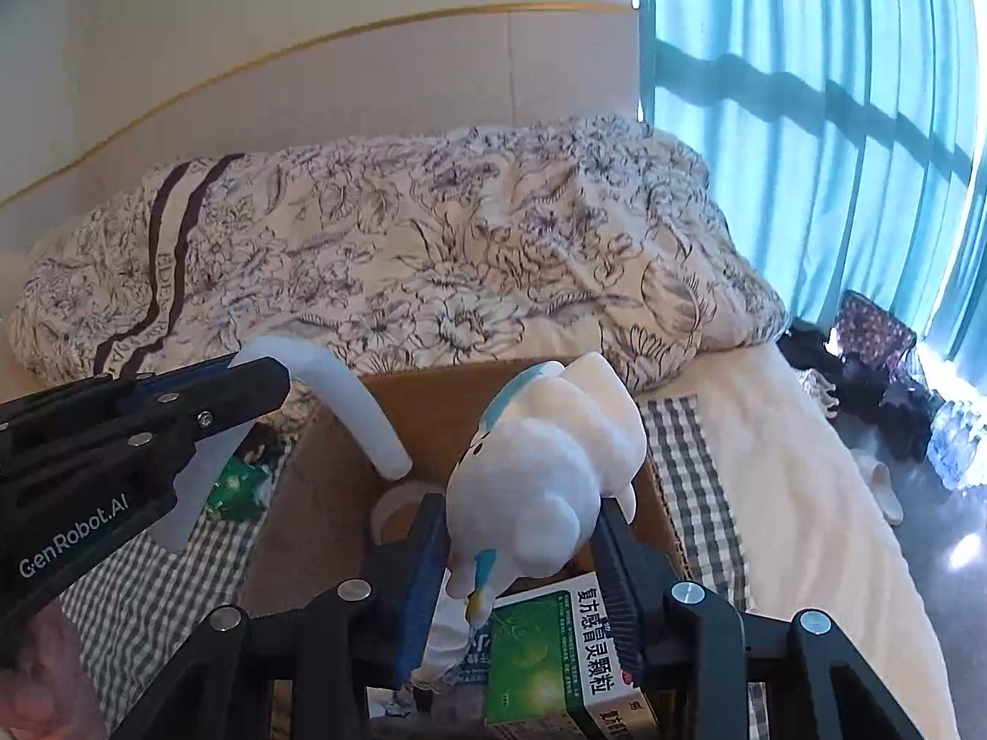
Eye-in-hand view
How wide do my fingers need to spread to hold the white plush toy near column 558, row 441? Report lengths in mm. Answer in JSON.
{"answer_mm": 60}
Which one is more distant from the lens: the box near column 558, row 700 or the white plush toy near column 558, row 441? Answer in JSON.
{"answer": "box"}
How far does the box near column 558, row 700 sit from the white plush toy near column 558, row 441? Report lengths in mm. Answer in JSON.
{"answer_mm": 148}
